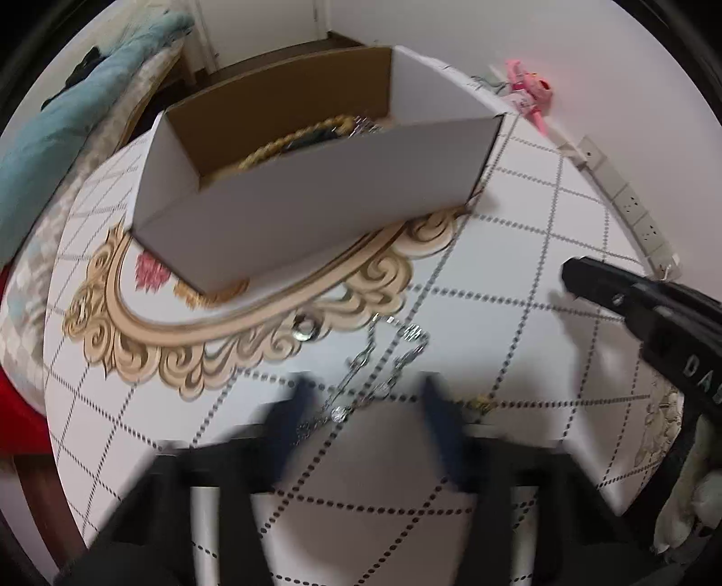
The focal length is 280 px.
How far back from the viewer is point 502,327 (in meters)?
0.133

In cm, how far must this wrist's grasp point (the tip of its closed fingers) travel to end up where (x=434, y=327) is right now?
4.3

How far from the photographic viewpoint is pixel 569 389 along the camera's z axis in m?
0.119

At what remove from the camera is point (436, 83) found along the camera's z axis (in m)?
0.123

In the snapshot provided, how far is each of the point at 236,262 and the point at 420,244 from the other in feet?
0.324

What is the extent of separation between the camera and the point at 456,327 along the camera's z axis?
133mm

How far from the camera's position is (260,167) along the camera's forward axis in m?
0.083

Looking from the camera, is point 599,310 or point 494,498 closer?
point 494,498

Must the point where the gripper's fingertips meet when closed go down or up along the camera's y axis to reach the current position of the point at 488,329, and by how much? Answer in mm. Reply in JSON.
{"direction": "up", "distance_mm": 23}

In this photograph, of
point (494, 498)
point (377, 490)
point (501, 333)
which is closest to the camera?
point (494, 498)

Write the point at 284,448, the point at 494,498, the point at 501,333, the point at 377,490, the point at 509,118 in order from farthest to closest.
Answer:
1. the point at 509,118
2. the point at 501,333
3. the point at 377,490
4. the point at 284,448
5. the point at 494,498

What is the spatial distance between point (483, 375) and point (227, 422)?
0.422ft

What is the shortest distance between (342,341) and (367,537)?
0.325ft

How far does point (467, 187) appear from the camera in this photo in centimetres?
14.3

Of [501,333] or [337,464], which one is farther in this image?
[501,333]

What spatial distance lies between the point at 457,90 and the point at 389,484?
0.669ft

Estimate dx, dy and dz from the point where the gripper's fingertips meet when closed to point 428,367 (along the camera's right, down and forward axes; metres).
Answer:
(0.031, -0.006, -0.004)

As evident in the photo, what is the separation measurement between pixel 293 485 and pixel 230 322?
0.088 meters

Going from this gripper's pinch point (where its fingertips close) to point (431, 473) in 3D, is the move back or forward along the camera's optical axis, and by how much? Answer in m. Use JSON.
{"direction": "back", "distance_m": 0.022}

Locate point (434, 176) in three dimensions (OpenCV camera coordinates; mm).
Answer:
(36, -65, 125)

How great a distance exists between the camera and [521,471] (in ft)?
0.198

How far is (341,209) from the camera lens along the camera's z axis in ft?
0.406

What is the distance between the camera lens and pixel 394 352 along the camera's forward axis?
129 mm

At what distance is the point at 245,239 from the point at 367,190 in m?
0.059

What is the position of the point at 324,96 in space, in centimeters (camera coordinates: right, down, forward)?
(-2.8, -15.4, 15.9)

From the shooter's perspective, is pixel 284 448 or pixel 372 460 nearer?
pixel 284 448

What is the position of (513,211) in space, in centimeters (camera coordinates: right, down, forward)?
(10.2, -6.5, 16.0)
